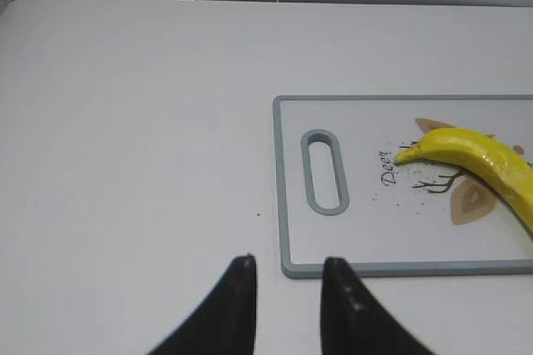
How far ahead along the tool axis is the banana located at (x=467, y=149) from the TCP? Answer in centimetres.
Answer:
31.3cm
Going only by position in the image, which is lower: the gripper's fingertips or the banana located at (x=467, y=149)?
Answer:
the gripper's fingertips
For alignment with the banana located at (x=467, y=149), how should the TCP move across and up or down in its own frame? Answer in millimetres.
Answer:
175mm to the right and 58mm down
